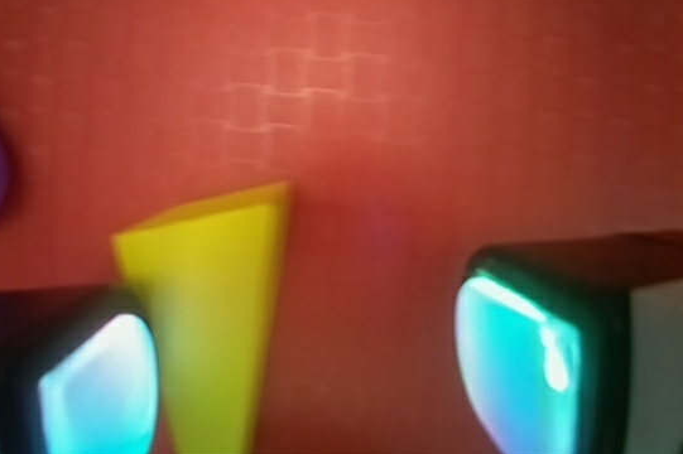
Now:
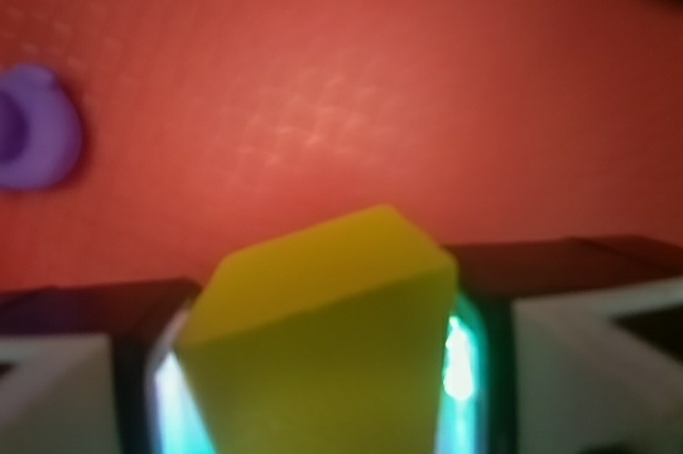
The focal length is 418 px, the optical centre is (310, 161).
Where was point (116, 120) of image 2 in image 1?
[41, 130]
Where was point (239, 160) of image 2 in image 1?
[187, 139]
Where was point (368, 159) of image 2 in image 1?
[334, 100]
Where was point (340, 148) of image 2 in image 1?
[298, 95]
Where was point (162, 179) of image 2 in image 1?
[107, 183]
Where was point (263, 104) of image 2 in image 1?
[198, 67]
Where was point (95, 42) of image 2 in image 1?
out of view
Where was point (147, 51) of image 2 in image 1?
[54, 43]
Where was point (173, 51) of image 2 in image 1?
[82, 34]
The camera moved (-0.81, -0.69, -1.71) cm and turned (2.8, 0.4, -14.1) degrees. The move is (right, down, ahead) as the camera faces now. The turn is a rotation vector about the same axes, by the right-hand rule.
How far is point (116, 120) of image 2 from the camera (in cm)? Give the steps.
Same point in image 1: (41, 130)
Lens distortion: too large to triangulate
Depth by eye: about 11.3 cm
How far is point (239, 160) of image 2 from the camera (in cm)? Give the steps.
Same point in image 1: (187, 139)
Lens distortion: small
Corrected for the turn = (187, 139) rotated by (-2.8, -0.4, 14.1) degrees = (191, 130)
Disparity in x = 191 - 239 = -48 px
Pixels from centre = 191 - 310 = -119 px
Depth = (focal length * move right - pixels from centre * move ahead) / disparity = (418 * (-0.81) - (-119) * (-1.71)) / (-48) = (-338.58 - 203.49) / (-48) = -542.07 / (-48) = 11.3 cm
